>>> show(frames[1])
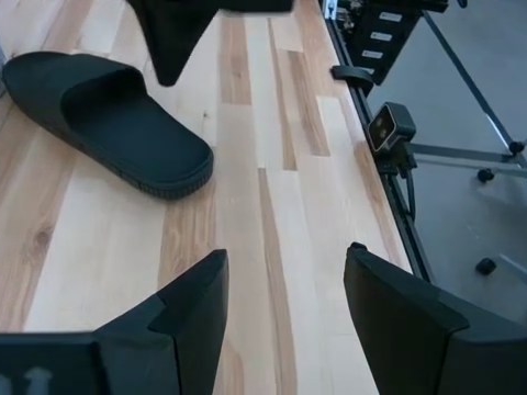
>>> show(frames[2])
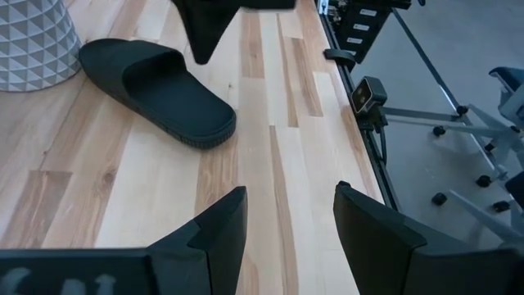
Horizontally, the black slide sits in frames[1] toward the left.
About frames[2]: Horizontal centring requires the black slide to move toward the right.
